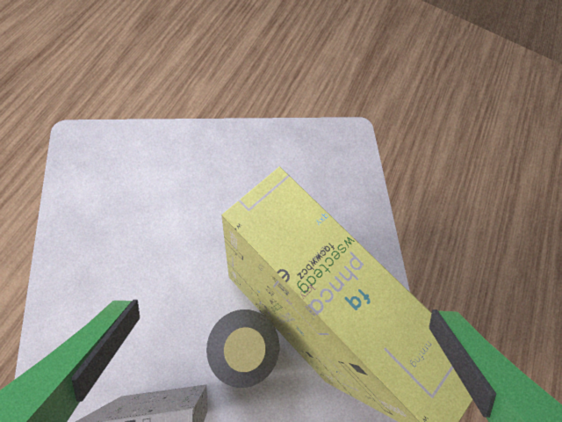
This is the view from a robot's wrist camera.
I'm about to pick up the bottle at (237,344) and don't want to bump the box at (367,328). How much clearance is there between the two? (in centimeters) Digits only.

0.7

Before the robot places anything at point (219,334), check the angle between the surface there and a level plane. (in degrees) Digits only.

56

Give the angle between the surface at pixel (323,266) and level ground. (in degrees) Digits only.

0

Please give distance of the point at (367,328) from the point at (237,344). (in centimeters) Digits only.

11.2

